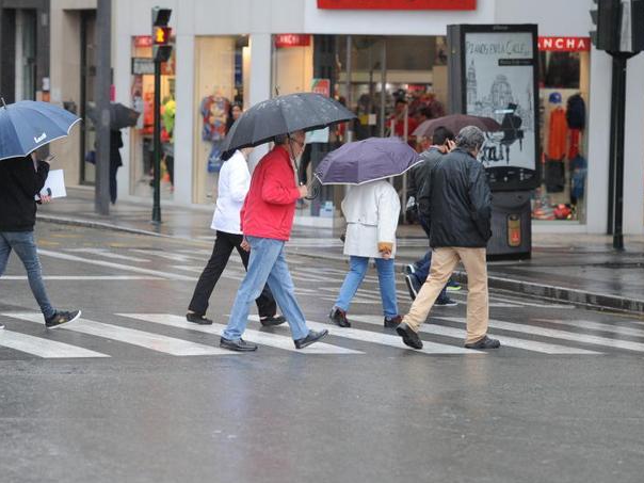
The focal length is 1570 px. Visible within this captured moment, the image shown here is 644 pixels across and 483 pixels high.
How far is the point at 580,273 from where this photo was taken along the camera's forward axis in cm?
2033

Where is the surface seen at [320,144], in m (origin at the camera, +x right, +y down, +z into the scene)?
(-0.03, -1.76, 28.58)

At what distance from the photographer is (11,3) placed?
40.3 metres

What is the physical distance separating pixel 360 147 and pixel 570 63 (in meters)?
14.4

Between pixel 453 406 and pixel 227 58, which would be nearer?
pixel 453 406

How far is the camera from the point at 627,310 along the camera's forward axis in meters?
17.4

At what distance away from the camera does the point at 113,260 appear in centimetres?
2080

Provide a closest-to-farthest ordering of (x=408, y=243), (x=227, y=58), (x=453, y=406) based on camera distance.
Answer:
(x=453, y=406) < (x=408, y=243) < (x=227, y=58)

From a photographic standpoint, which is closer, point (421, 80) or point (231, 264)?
point (231, 264)

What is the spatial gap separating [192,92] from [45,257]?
11172mm

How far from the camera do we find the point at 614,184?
26.0m

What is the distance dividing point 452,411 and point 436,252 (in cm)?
335

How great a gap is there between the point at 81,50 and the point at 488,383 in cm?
2871

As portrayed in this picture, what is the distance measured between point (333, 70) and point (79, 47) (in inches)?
458

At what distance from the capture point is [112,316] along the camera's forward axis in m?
14.6

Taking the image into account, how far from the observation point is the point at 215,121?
30.9m

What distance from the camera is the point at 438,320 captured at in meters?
15.4

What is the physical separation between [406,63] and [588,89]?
329 centimetres

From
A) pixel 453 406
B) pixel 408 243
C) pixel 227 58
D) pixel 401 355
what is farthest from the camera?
pixel 227 58

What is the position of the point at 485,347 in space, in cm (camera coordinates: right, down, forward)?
(136, 88, 1311)

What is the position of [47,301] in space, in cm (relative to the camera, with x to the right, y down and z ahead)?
(-236, 51, 1350)

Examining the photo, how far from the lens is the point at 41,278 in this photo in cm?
1351

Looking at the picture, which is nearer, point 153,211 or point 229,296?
point 229,296
